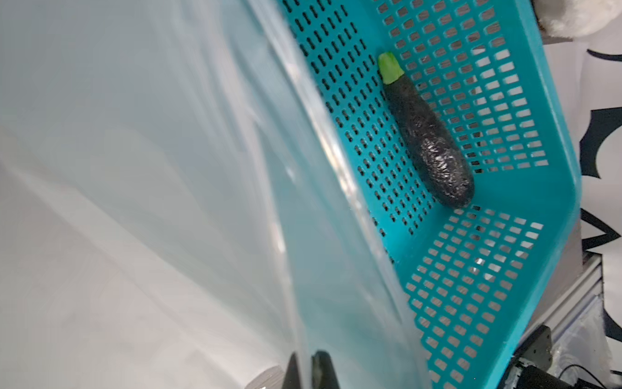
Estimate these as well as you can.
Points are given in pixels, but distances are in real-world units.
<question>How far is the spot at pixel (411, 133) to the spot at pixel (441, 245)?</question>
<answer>~115 mm</answer>
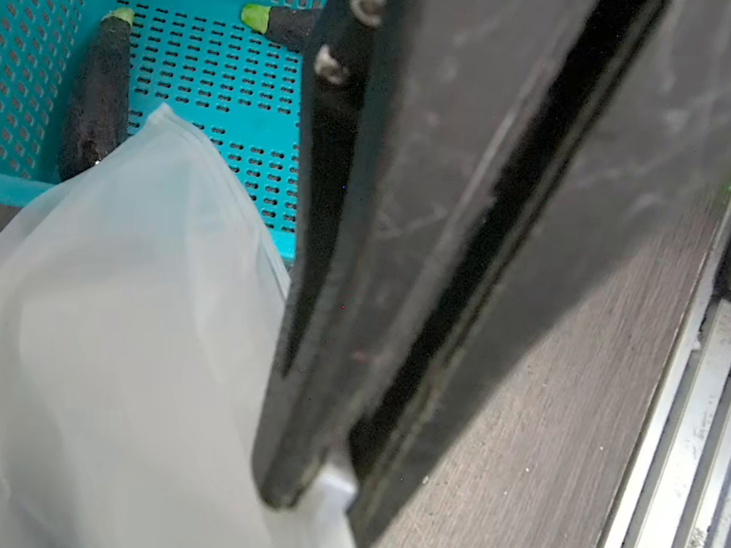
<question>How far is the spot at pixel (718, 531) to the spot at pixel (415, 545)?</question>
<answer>~206 mm</answer>
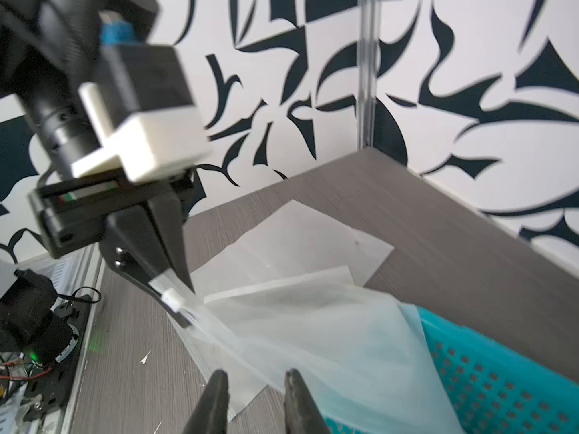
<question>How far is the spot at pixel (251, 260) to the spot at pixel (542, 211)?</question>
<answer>~463 mm</answer>
